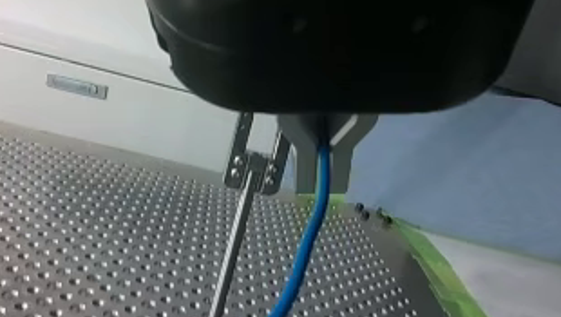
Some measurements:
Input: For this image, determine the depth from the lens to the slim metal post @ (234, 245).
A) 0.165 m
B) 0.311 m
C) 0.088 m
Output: B
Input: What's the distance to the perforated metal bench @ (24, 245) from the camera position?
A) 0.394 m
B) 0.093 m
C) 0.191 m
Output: A
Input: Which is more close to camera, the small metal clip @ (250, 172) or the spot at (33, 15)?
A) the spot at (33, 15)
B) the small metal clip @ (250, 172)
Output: B
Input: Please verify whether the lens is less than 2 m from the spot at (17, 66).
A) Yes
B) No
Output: A
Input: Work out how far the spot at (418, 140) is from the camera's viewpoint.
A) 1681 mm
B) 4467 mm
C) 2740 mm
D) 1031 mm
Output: D
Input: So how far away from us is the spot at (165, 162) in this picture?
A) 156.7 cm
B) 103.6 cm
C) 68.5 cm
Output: C
